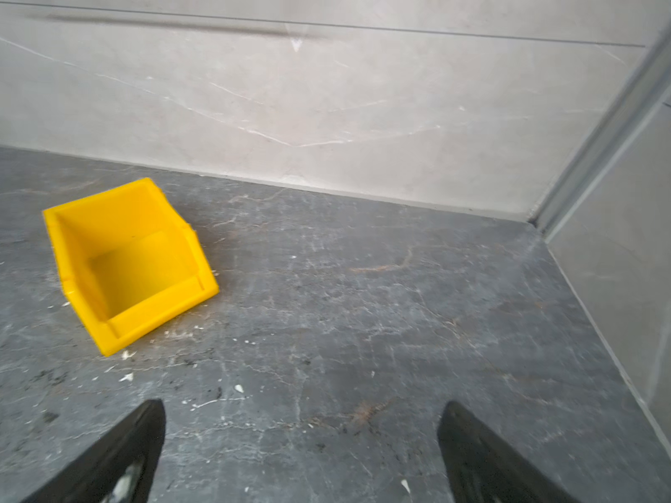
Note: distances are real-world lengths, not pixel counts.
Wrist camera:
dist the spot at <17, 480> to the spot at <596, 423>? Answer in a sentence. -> The Euclidean distance from the spot at <17, 480> to the spot at <596, 423> measures 49.8 centimeters.
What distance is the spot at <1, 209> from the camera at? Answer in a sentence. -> The spot at <1, 209> sits 38.7 centimeters from the camera.
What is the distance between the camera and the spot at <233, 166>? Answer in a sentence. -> The range from the camera to the spot at <233, 166> is 51.4 centimeters.
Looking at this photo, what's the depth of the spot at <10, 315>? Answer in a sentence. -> The distance from the camera to the spot at <10, 315> is 27.8 centimeters.
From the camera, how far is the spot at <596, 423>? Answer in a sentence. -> In camera coordinates, the spot at <596, 423> has a depth of 28.9 centimeters.
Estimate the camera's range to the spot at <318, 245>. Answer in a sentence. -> The photo places the spot at <318, 245> at a depth of 40.6 centimeters.
